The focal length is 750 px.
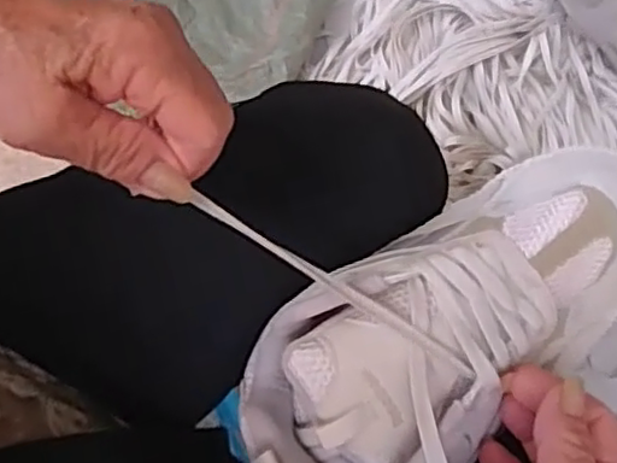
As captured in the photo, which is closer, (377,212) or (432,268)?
(432,268)

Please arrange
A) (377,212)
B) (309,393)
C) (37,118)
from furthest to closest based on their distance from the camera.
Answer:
1. (377,212)
2. (309,393)
3. (37,118)

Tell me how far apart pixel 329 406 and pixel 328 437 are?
0.012 meters

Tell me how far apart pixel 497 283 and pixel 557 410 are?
0.064 m

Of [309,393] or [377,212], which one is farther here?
[377,212]

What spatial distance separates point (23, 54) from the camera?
9.66 inches

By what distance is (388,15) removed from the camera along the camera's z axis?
0.782m

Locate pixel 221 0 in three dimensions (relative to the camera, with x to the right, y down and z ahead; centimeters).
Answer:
(-10.1, -27.0, 86.5)

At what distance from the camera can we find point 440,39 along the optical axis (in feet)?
2.399

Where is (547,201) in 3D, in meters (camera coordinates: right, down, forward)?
(0.114, -0.014, 0.346)

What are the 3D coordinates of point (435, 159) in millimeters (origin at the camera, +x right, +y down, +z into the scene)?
(71, -40, 407)

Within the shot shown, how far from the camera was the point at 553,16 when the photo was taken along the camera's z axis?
0.742 m

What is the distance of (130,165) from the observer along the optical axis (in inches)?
10.65

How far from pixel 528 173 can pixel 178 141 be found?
17.8cm

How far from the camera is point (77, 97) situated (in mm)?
254

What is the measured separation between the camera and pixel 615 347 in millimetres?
747

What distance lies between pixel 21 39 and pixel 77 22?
0.018 m

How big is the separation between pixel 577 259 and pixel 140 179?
0.201 meters

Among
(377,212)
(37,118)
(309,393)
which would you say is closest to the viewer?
(37,118)

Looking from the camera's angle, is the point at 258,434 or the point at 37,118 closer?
the point at 37,118

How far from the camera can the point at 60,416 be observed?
0.344 metres

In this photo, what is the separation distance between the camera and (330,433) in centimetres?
32.0

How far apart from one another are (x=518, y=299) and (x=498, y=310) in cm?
1.4
